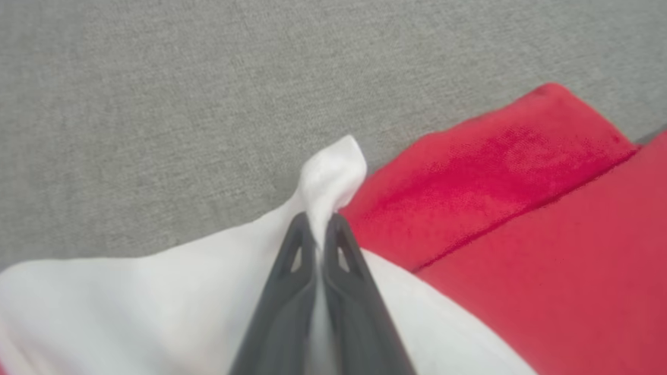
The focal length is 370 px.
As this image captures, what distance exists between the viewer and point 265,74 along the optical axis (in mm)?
127

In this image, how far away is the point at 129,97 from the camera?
11.2 centimetres

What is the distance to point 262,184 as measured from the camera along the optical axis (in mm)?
111

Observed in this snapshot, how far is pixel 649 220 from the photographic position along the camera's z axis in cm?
12.3

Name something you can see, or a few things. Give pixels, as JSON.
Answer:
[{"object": "red garment", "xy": [600, 248]}]

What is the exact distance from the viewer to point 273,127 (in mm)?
120

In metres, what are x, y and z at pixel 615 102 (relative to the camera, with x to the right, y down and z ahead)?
(0.119, -0.036, 0.156)

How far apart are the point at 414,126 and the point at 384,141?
0.56 inches

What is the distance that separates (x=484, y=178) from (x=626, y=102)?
0.090 meters

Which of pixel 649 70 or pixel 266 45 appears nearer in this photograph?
pixel 266 45

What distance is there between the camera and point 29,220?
0.092 metres

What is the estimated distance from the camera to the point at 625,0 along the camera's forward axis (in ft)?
0.619

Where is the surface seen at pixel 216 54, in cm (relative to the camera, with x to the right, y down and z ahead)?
(-4.0, -4.5, 12.6)

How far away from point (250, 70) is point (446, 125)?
0.238ft

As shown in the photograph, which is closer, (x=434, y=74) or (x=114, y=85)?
(x=114, y=85)

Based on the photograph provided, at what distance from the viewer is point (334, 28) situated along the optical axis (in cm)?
14.4

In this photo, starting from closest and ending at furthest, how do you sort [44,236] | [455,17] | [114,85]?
[44,236], [114,85], [455,17]

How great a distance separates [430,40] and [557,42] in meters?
0.063
